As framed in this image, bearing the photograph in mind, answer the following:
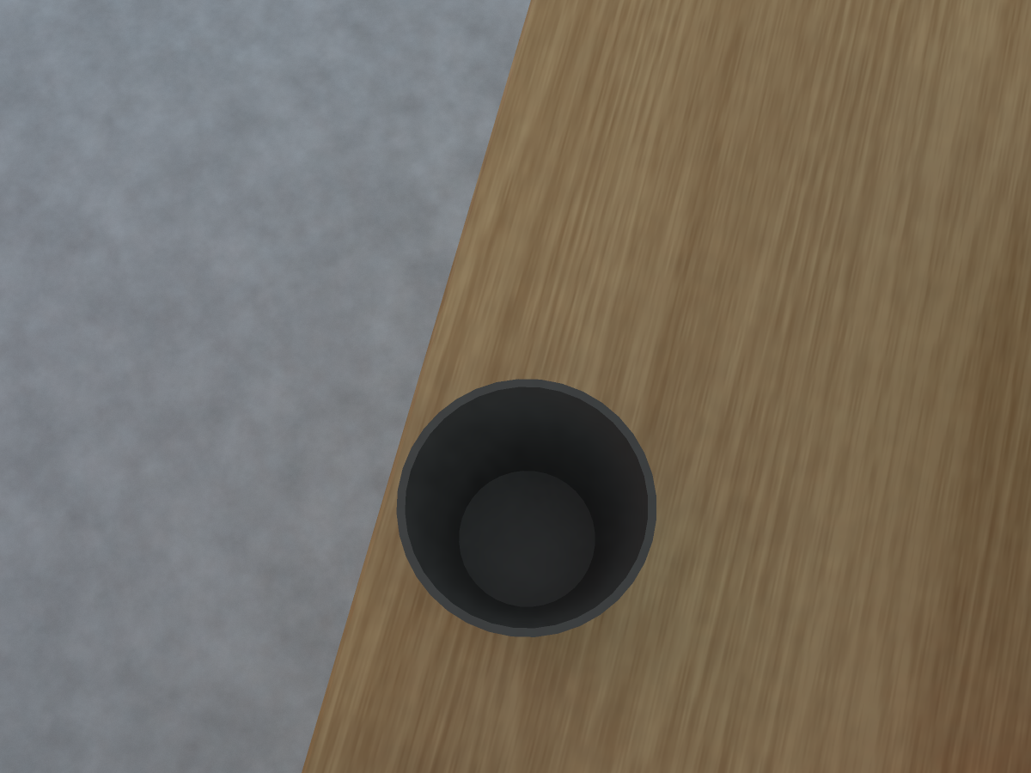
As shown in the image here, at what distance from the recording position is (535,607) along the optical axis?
48.4 cm

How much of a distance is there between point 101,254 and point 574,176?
94.7 centimetres

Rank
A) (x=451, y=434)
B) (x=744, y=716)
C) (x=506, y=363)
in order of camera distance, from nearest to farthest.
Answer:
(x=451, y=434) < (x=744, y=716) < (x=506, y=363)

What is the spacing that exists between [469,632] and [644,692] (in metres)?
0.077

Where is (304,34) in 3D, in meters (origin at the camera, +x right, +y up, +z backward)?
(-0.255, 0.426, -1.415)

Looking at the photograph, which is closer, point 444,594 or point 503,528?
point 444,594

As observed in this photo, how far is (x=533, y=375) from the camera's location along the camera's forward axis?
521 millimetres

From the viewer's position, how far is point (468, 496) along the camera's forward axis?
49.7 centimetres

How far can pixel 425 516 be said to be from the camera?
44.1cm

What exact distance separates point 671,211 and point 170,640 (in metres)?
0.890

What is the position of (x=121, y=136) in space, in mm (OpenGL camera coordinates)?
(-466, 296, -1384)

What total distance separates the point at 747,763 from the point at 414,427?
0.651 ft

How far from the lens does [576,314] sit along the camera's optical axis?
0.528 metres

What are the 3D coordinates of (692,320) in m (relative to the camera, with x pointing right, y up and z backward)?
(0.080, 0.030, -0.527)

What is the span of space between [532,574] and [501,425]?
7.7 centimetres

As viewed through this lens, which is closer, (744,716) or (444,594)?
(444,594)

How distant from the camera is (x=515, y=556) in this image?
497 mm

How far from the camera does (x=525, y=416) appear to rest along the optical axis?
17.64 inches

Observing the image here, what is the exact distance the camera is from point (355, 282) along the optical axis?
133.3cm

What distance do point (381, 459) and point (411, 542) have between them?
878mm

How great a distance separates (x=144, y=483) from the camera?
4.189ft

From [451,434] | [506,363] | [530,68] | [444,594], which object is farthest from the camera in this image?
[530,68]

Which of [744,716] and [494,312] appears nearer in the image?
[744,716]
